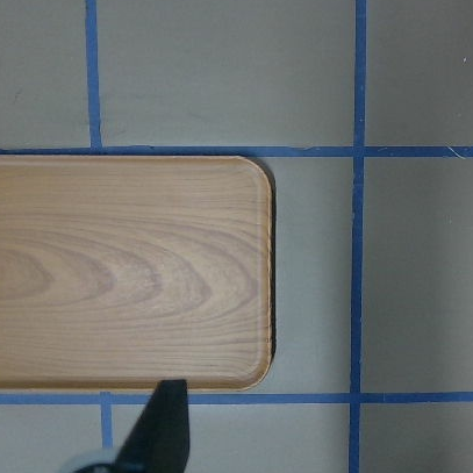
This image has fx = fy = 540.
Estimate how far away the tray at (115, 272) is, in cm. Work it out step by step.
Physical size ≈ 22.2 cm
Opposite edges: (103, 157), (103, 387)
Size in pixels = 387 - 157 = 230 px
Depth = focal length * physical size / size in pixels = 540 * 22.2 / 230 = 52.1 cm
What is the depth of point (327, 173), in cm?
50.4
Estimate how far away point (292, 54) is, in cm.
49.2
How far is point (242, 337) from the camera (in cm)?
51.8
